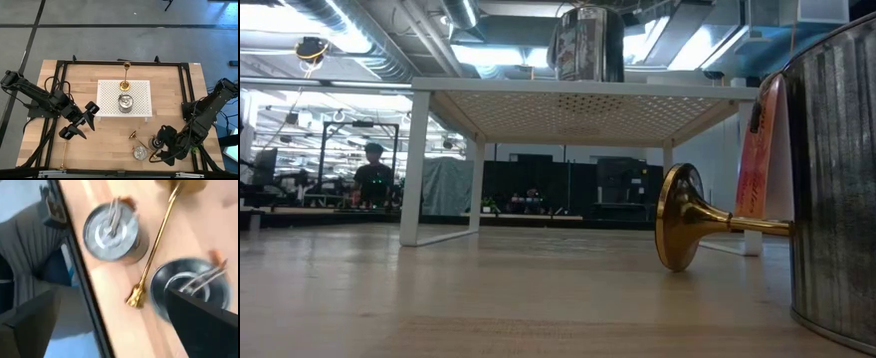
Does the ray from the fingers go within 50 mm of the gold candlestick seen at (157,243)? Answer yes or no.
No
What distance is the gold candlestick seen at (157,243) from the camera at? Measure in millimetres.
242 mm
